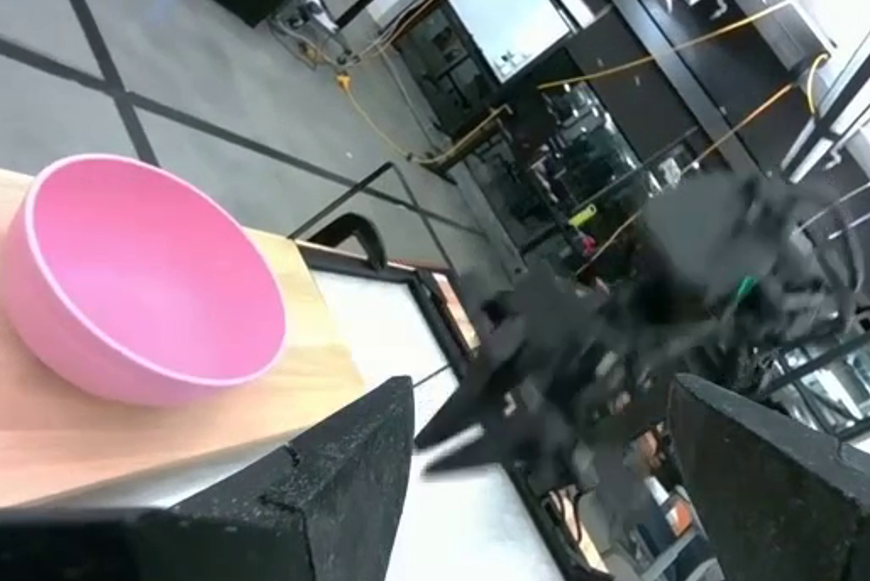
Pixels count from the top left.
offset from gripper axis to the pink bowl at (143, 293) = left by 23.2cm, down by 5.6cm
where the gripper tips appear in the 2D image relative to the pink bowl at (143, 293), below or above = below
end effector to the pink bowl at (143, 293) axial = 22.8cm
